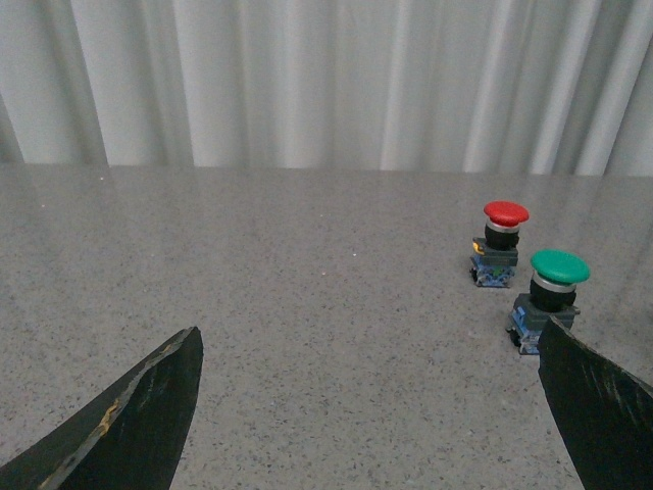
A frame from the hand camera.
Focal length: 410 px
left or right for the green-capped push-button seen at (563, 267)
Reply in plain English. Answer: Pretty sure it's right.
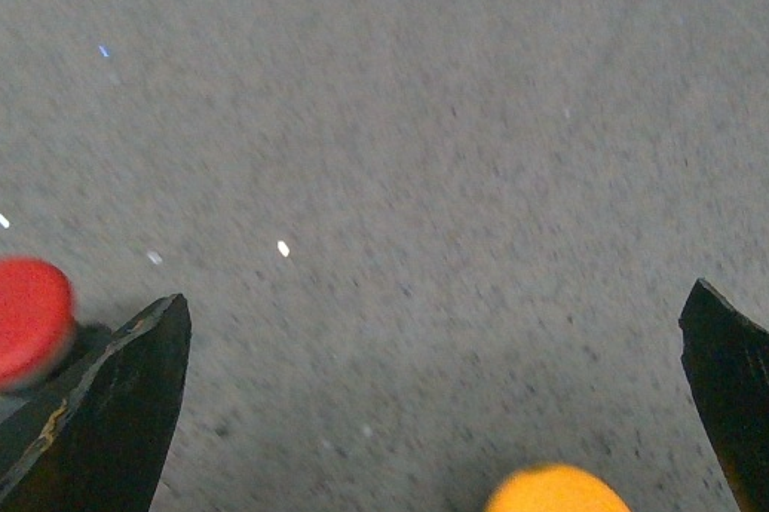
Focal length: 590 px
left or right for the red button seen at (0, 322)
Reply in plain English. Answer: Pretty sure it's left.
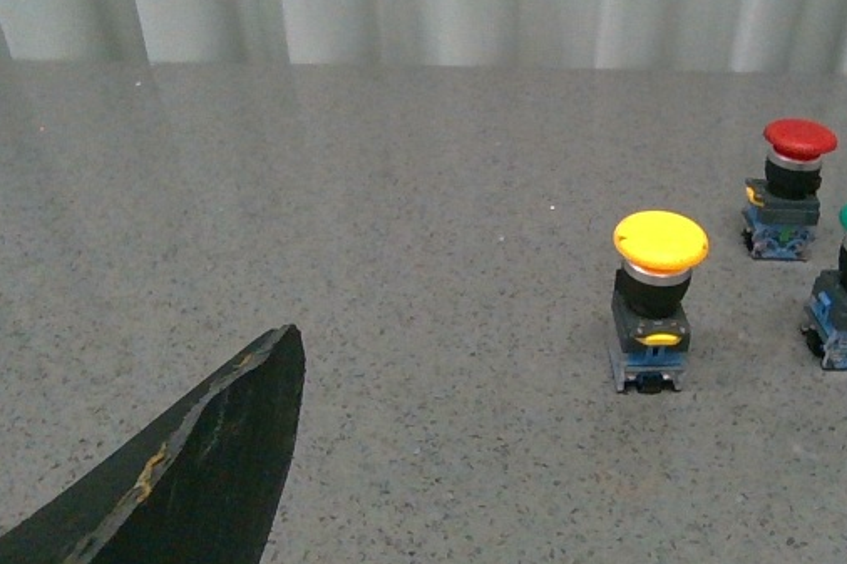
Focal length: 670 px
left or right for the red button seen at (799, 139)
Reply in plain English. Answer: Pretty sure it's right.
